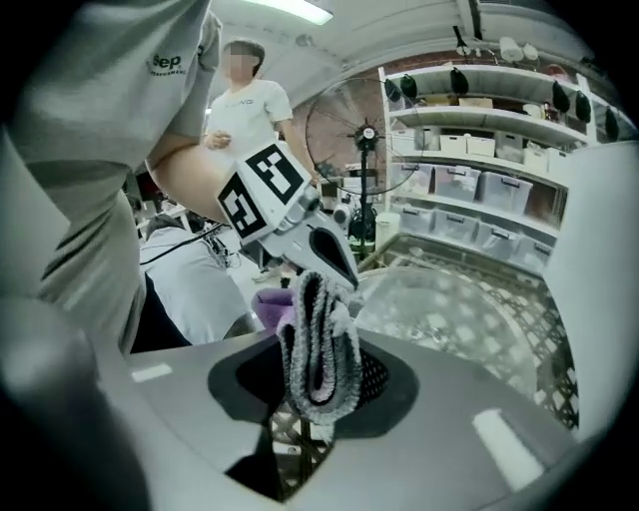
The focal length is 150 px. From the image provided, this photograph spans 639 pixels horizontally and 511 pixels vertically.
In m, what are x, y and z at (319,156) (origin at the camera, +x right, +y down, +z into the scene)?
(-0.008, -1.927, 2.717)

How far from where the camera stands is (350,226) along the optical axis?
1.612 metres

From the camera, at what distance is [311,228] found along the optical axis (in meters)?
0.181

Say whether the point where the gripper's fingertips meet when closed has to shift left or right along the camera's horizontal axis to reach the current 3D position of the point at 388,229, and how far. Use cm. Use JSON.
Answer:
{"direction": "right", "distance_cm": 63.6}

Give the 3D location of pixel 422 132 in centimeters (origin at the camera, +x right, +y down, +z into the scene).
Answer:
(93.2, -109.1, 98.6)

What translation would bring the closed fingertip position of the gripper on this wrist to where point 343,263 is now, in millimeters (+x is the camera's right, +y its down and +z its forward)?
(38, -37, 86)

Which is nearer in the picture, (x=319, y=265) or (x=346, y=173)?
(x=319, y=265)

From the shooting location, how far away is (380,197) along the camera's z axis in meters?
1.994

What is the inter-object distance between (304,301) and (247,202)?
9.3 centimetres

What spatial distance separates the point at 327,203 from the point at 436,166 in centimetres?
216.4

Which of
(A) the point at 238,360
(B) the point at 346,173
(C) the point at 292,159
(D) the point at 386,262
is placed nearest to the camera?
(A) the point at 238,360

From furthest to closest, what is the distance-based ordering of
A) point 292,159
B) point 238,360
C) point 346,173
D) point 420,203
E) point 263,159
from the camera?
point 346,173
point 420,203
point 292,159
point 263,159
point 238,360

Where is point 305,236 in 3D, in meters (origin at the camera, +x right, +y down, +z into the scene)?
(-0.017, -0.018, 0.168)

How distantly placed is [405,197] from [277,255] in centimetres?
165.5

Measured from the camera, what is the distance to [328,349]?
70 millimetres

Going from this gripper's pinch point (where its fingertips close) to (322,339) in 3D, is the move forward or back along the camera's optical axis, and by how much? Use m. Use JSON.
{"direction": "back", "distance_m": 0.034}

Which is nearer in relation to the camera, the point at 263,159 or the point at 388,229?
the point at 263,159

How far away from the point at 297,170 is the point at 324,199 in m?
3.043

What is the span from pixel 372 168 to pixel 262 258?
2.354 m

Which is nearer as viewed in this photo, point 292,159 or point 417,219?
point 292,159

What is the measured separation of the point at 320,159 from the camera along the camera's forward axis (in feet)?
8.952

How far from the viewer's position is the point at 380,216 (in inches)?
54.53

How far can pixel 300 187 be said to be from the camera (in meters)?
0.144

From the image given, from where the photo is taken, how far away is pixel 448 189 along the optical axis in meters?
1.056

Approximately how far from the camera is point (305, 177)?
153 millimetres

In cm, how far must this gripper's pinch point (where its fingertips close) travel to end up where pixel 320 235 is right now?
11.4

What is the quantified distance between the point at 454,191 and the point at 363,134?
0.990 m
